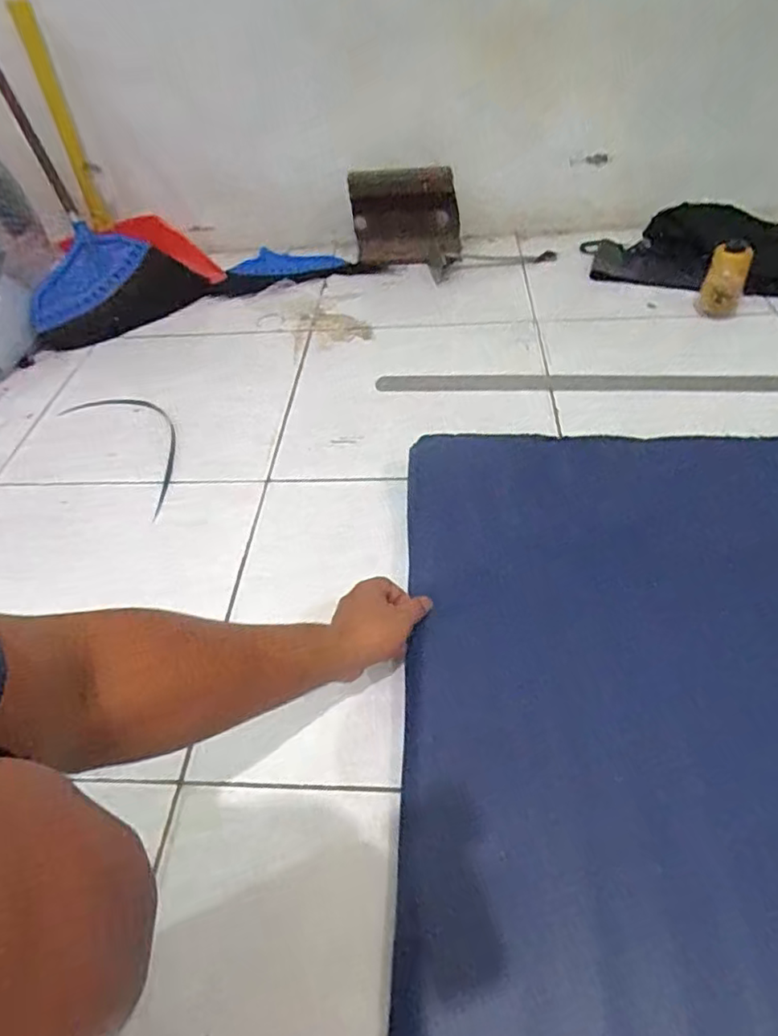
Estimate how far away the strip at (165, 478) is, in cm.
91.9
